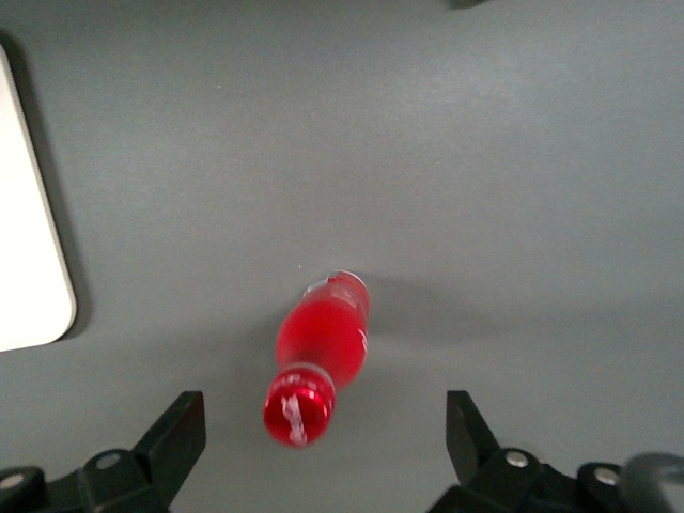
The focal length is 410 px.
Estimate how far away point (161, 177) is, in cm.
32.3
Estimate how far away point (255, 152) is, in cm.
31.7
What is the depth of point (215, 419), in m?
0.346
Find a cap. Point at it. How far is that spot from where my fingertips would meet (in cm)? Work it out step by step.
Where the fingertips would meet: at (320, 398), depth: about 15.5 cm
Cap: at (300, 398), depth: about 14.0 cm
Ahead = object depth - fingertip depth = 14.0 - 15.5 = -1.5 cm
Right of the fingertips: about -0.6 cm
Down from the fingertips: about -0.5 cm
Distance = sqrt(ahead^2 + right^2 + down^2) = sqrt((-1.5)^2 + (-0.6)^2 + (-0.5)^2) = 1.7 cm
